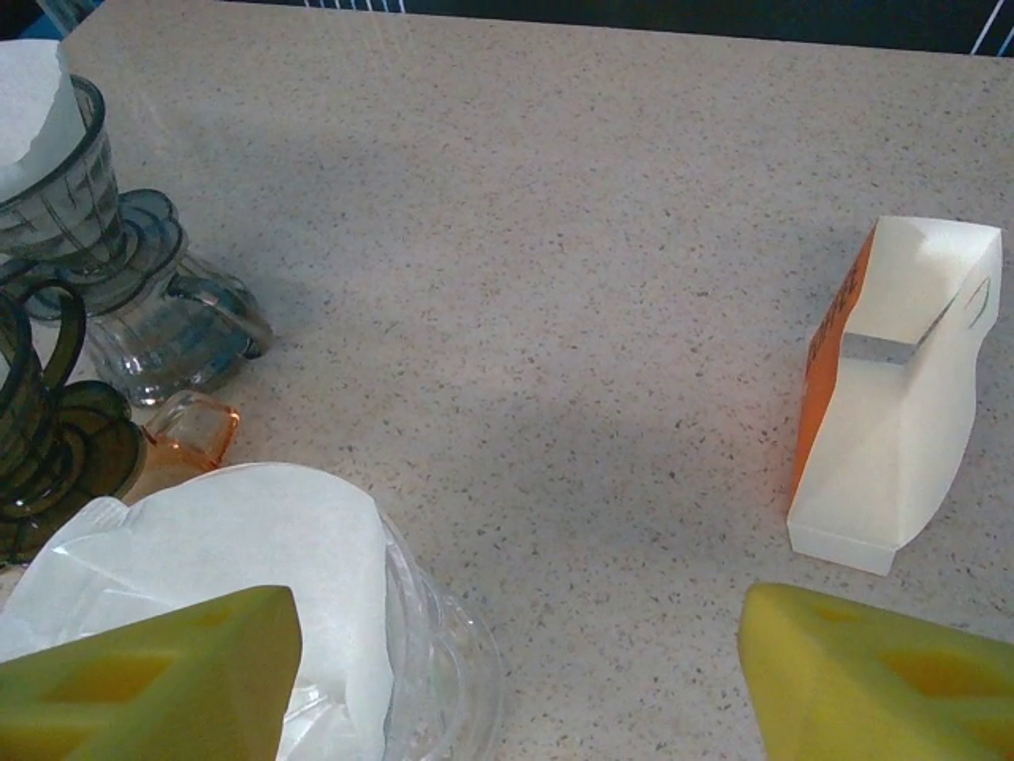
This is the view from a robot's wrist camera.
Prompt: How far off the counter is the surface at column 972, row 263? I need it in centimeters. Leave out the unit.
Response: 9.0

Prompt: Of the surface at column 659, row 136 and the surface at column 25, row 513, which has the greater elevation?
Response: surface at column 25, row 513

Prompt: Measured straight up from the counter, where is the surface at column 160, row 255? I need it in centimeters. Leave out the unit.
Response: 9.9

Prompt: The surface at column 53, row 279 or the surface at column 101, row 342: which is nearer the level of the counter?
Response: surface at column 101, row 342

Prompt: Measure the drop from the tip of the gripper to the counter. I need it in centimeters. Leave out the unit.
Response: 23.5

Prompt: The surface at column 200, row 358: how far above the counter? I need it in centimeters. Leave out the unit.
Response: 3.7

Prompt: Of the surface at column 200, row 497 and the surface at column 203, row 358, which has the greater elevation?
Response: surface at column 200, row 497

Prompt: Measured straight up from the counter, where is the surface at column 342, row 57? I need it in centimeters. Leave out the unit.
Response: 0.0

